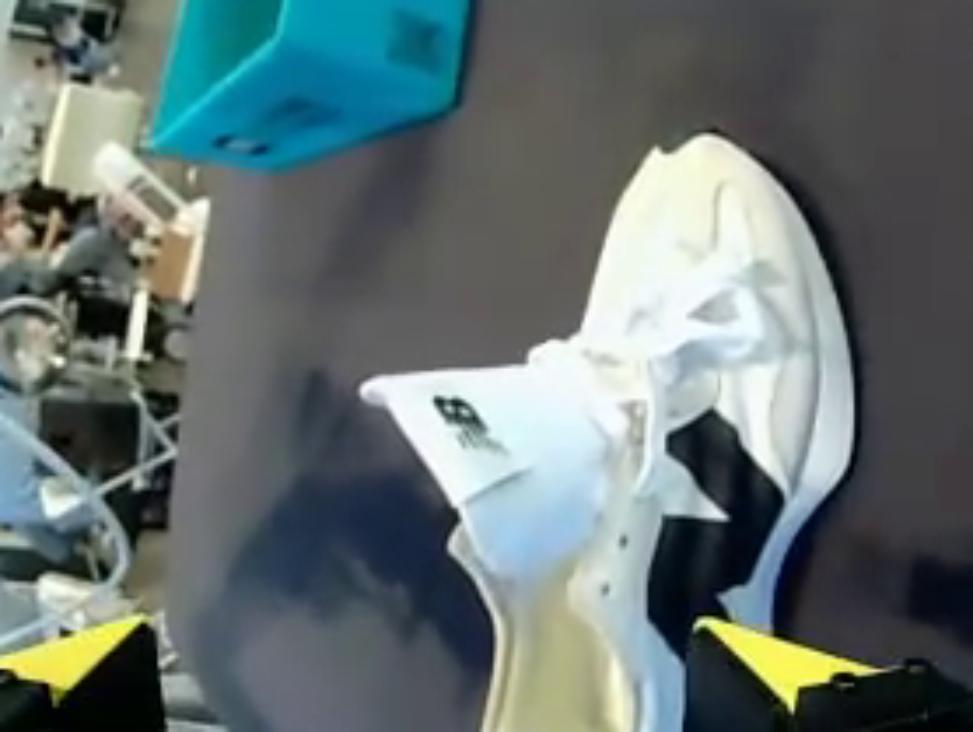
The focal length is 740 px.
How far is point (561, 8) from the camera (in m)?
0.418
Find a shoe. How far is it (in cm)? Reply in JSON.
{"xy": [638, 474], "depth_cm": 22.7}
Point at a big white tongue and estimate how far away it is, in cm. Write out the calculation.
Location: (505, 439)
Endpoints: (453, 372), (579, 549)
Size in the image = √((579 − 453)² + (549 − 372)²) = 217 px
Actual size ≈ 6.5 cm
Depth = focal length × actual size / size in the image = 740 × 6.5 / 217 = 22.2 cm
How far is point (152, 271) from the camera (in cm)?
223.4
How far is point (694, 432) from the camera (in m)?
0.238
